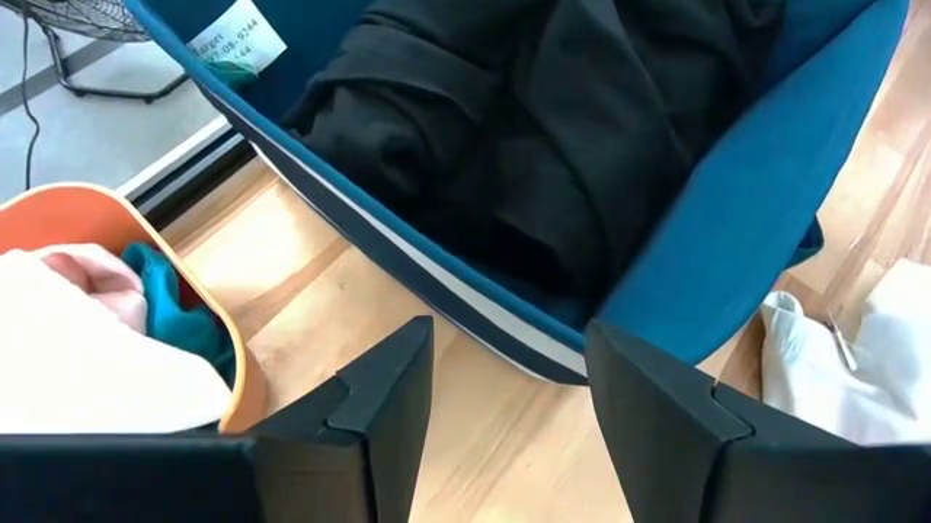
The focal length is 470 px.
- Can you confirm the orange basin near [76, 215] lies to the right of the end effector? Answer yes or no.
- no
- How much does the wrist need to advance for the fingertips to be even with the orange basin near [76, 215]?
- About 0.123m.
